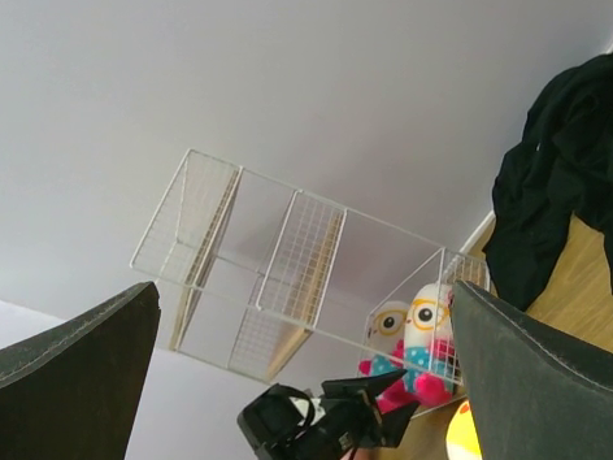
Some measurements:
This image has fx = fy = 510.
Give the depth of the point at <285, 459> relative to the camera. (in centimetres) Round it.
61 centimetres or so.
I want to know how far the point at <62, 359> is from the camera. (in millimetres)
It's 97 millimetres away.
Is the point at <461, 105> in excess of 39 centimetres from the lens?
Yes.
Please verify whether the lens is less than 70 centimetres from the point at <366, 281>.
No.
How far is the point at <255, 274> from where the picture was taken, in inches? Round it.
Close to 40 inches.
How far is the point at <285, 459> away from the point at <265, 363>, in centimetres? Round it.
Around 55 centimetres.
